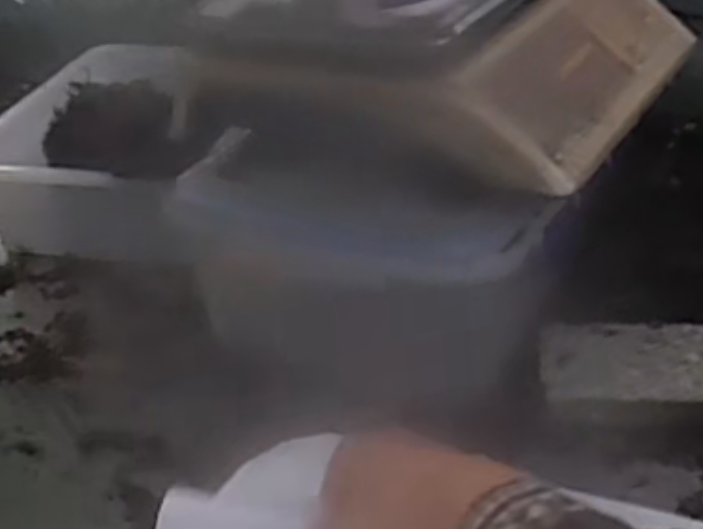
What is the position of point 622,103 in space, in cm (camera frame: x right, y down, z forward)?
(20.2, -12.0, 79.1)

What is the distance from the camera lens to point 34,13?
4.769 feet

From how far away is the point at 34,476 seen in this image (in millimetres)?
790

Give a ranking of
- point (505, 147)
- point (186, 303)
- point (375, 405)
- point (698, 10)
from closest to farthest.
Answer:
point (505, 147)
point (375, 405)
point (186, 303)
point (698, 10)

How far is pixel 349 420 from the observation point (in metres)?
0.795

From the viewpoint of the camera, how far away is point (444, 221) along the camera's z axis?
757mm

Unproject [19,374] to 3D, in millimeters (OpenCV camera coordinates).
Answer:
(-293, 96, 896)

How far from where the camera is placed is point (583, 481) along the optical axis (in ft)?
2.391

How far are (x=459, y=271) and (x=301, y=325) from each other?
0.144m

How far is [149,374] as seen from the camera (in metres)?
0.883

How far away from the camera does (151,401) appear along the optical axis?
85.5 cm

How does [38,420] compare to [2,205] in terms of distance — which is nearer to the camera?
[38,420]

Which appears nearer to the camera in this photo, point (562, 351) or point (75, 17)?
point (562, 351)

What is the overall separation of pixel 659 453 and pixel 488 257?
18.3 centimetres

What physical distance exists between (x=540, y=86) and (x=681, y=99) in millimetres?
303

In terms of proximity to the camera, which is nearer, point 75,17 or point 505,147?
point 505,147

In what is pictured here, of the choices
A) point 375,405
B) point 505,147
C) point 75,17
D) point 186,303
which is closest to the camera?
point 505,147

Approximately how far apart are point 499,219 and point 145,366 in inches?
13.62

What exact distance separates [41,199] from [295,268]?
34.3 centimetres

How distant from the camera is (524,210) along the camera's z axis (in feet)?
2.366

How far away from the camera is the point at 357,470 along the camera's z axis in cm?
52.1

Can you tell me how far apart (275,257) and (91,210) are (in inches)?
11.06

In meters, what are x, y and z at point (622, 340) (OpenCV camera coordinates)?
(0.207, 0.058, 0.802)
